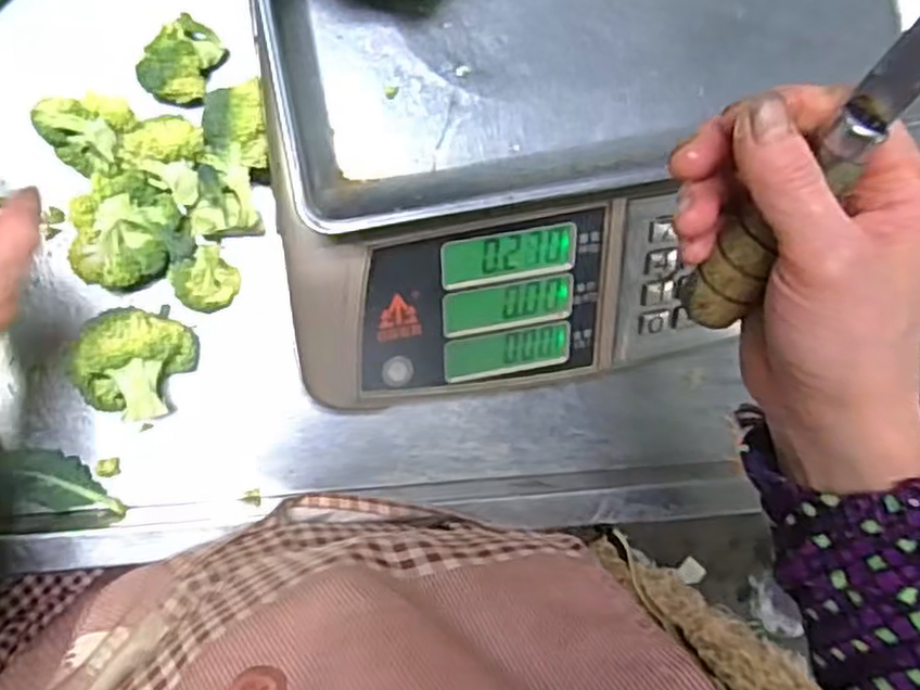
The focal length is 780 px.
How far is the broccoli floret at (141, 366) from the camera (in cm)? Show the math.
Endpoints: (69, 360), (198, 360)
Actual size ≈ 7.1 cm
Size in pixels = 198 − 69 = 129 px
Depth = focal length × actual size ÷ size in pixels = 780 × 7.1 ÷ 129 = 42.9 cm
